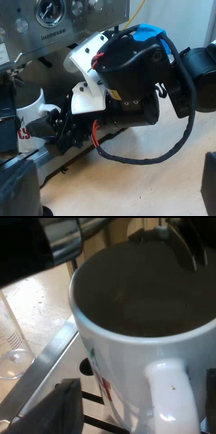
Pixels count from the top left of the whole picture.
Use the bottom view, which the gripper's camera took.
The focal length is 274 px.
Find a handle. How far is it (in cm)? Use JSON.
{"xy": [169, 393], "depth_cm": 10.2}
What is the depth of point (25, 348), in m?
0.27
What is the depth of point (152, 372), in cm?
11.2
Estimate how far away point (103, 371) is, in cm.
13.4
